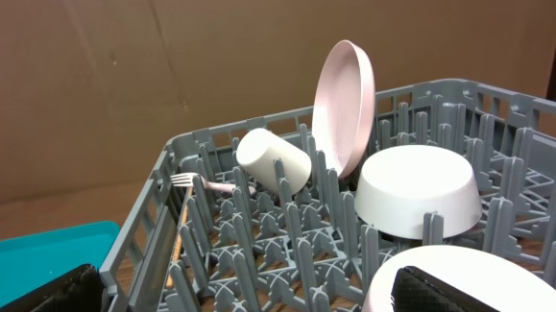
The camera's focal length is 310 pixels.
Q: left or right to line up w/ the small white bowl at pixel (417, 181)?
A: Right, as far as I can tell.
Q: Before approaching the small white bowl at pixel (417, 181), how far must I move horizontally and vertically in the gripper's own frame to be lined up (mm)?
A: The gripper should go 156 mm right and 59 mm down.
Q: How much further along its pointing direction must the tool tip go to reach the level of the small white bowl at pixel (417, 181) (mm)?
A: Approximately 184 mm.
